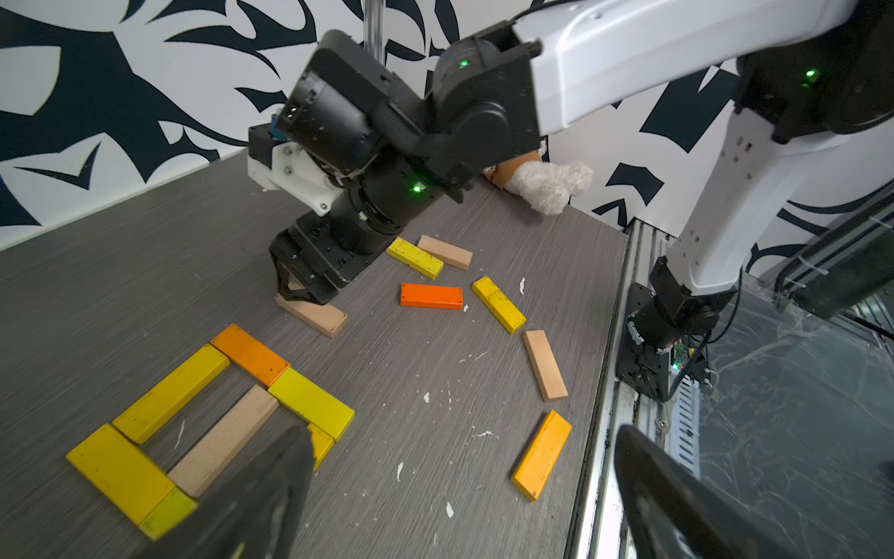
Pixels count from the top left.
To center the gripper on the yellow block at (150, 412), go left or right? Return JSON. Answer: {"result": "left"}
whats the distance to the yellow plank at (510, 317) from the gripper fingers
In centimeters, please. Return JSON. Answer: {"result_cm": 37}
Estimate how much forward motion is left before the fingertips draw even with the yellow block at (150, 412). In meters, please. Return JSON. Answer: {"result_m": 0.14}
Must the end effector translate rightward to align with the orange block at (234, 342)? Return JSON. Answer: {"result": false}
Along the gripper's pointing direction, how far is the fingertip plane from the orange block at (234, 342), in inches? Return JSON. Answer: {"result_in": 9}
